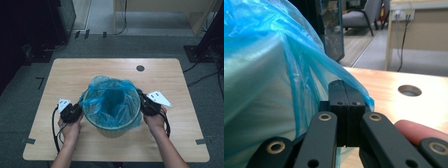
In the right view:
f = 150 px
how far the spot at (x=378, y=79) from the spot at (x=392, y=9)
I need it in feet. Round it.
4 ft
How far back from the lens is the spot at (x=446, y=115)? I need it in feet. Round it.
1 ft
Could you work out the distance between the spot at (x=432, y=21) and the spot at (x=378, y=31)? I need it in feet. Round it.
7 ft
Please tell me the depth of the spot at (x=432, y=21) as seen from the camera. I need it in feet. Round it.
4 ft
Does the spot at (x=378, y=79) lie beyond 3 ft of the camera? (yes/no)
No
